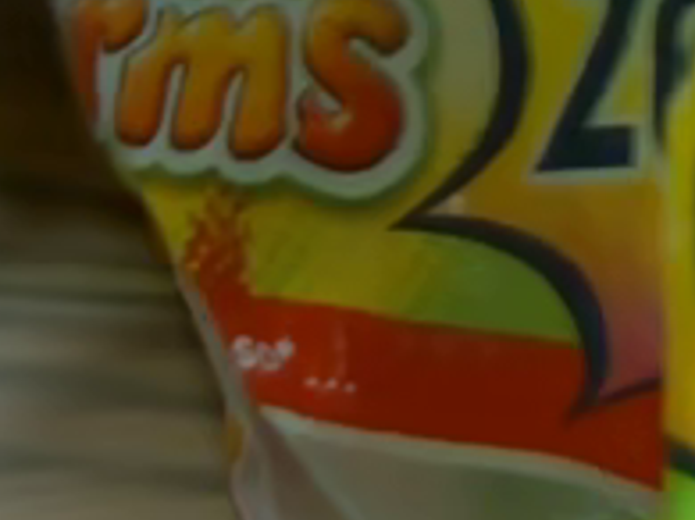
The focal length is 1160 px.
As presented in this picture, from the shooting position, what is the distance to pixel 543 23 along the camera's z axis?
2.97 inches

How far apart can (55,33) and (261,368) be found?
0.202 feet

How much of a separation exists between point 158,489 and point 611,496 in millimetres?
89

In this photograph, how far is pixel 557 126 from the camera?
0.076 meters

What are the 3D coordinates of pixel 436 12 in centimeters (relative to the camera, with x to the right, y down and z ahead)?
(0.6, -1.8, 8.2)

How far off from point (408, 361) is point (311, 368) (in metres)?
0.010

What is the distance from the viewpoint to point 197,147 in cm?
10.3

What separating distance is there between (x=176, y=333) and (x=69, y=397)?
14 mm

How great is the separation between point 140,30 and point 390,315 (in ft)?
0.125

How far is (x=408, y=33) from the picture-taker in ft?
0.275

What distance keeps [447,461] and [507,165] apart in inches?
0.87

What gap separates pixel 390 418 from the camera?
8.9 centimetres

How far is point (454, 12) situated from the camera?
0.265 feet

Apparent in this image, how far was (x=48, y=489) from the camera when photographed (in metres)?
0.148

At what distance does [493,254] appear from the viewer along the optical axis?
0.081m

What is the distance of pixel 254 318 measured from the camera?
0.099 m

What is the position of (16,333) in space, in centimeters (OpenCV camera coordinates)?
(-3.7, 0.8, 14.4)

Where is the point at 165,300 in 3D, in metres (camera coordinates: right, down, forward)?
(-0.021, 0.005, 0.151)
